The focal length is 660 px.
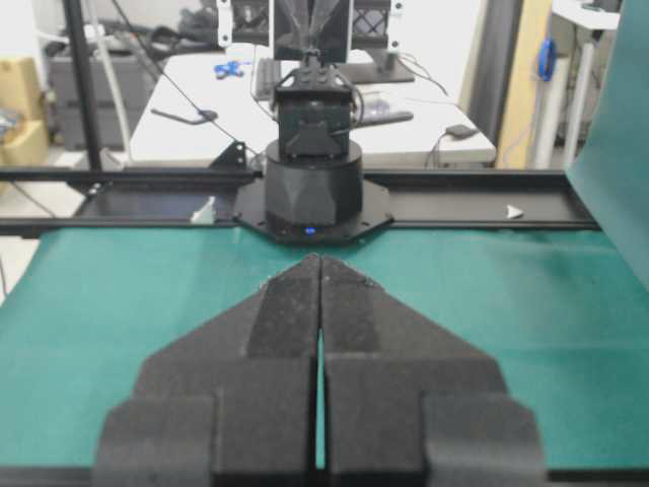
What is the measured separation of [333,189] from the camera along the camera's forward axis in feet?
2.568

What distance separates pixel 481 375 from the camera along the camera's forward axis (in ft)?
0.292

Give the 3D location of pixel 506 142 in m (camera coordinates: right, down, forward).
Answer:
(0.546, -0.325, 1.935)

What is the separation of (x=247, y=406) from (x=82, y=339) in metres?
0.588

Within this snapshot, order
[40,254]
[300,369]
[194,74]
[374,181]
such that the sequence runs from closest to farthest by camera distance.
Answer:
[300,369] → [40,254] → [374,181] → [194,74]

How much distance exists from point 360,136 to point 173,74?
0.555 m

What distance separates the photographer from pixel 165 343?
62.2 centimetres

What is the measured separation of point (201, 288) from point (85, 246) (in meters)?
0.178

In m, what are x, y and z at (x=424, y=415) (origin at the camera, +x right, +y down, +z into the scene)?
(0.013, 0.020, 0.080)

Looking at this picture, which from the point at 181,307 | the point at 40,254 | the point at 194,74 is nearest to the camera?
the point at 181,307

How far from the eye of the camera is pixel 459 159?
116.2 centimetres

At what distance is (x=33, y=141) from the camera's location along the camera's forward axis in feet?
10.482

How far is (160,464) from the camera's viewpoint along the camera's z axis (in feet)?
0.254

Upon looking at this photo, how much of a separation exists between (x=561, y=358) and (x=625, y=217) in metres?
0.223

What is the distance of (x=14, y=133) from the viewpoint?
124.02 inches

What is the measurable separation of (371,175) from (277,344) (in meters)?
0.875

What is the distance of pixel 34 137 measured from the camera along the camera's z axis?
3.209 m

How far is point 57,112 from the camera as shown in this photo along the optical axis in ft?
10.889

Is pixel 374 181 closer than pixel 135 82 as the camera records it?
Yes

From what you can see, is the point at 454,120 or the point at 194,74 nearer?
the point at 454,120

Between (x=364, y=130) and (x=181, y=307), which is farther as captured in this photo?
(x=364, y=130)

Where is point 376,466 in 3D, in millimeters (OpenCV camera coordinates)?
(7, 26, 79)

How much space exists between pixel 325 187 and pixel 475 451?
70.8 centimetres
